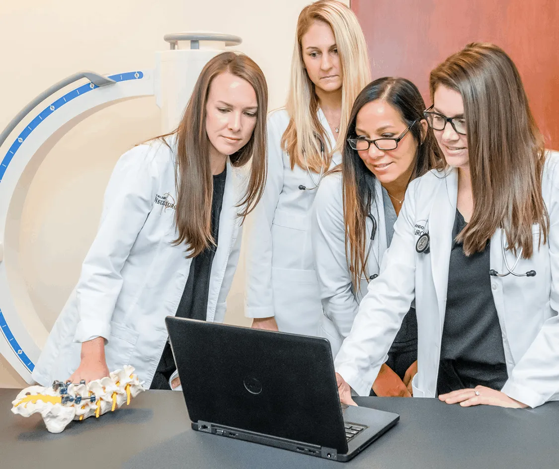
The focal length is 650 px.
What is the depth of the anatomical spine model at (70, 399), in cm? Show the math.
Endpoints: (14, 414), (143, 387)
Real size ≈ 25.1 cm
Size in pixels = √((143 − 14)² + (414 − 387)²) = 132 px
Depth = focal length × real size ÷ size in pixels = 650 × 25.1 ÷ 132 = 123.6 cm
